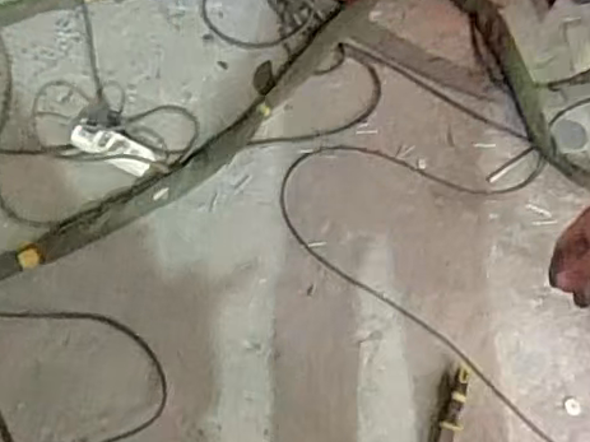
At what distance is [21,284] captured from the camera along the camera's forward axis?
4.472 feet

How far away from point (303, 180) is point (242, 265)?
241 millimetres

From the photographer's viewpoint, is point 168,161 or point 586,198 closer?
point 168,161

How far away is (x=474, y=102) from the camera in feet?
5.83

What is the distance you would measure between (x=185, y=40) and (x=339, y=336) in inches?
30.07

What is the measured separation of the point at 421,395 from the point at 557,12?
1079mm

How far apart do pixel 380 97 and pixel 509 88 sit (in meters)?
0.32

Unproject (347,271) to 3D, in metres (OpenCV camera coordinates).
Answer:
(0.101, 0.099, 1.508)

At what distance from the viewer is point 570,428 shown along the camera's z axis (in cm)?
141.8

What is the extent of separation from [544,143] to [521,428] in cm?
66.0

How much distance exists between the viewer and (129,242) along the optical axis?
143.3 centimetres

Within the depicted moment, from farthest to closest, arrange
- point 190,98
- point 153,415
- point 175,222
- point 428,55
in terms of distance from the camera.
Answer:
1. point 428,55
2. point 190,98
3. point 175,222
4. point 153,415

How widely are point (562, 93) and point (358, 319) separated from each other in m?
0.81

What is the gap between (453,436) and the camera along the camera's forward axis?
136.7 centimetres

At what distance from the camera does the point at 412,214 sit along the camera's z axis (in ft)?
5.29

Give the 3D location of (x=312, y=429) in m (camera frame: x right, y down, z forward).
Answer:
(0.029, 0.359, 1.331)

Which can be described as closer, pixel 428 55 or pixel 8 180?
pixel 8 180

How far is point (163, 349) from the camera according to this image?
1.36 metres

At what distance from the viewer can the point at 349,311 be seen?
1.45 m

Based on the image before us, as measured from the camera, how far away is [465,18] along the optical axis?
1.90 m

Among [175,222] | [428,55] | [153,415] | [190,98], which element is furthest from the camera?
[428,55]

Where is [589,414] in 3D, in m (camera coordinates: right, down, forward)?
(0.528, 0.348, 1.436)

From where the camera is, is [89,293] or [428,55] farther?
[428,55]
